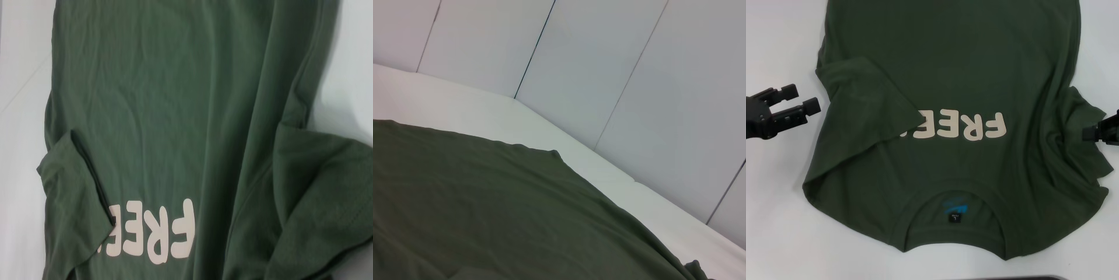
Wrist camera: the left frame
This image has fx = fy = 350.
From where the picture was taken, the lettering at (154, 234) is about thirty-three centimetres away.
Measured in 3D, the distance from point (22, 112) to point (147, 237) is fifty-one centimetres.
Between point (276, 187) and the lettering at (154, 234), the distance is fifteen centimetres.
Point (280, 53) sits twenty-four centimetres from the camera.
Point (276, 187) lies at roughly twenty-two centimetres from the camera.
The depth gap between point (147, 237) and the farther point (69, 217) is twelve centimetres.
